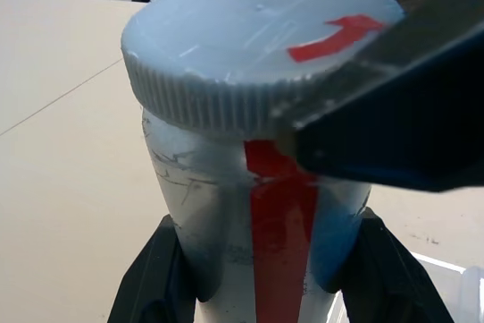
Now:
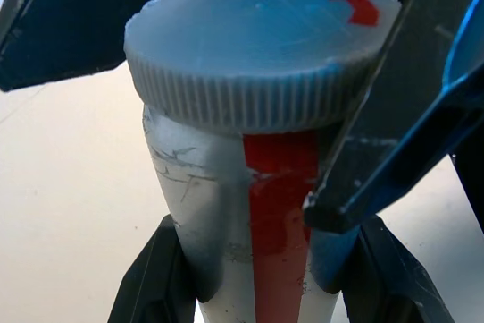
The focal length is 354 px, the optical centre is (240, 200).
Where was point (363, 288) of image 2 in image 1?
on the gripper
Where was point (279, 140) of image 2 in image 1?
moved
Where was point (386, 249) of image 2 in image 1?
on the gripper
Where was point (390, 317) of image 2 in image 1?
on the gripper
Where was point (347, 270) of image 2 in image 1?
on the gripper
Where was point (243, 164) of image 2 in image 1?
moved
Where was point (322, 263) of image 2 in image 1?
on the gripper
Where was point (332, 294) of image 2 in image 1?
on the gripper
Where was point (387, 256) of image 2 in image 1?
on the gripper
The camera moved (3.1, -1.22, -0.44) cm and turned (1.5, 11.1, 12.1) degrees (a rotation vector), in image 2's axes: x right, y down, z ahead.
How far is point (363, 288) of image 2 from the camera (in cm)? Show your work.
In image 1: it moves with the camera, so can't triangulate
Depth by eye ≈ 8.9 cm
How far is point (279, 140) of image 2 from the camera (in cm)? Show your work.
In image 1: it moved, so can't triangulate
Depth by eye ≈ 5.9 cm
